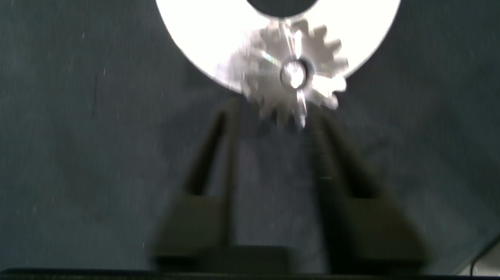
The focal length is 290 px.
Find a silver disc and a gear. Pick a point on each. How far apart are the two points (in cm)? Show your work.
Silver disc: at (214, 23), depth: about 15.9 cm
Gear: at (292, 76), depth: about 15.1 cm
Difference in the image plane: about 5.1 cm
Depth difference = 15.9 - 15.1 = 0.8 cm
Total distance = sqrt(difference in the image plane^2 + depth difference^2) = sqrt(5.1^2 + 0.8^2) = 5.2 cm
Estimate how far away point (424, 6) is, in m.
0.177
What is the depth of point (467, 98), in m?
0.192
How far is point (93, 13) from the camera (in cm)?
16.0
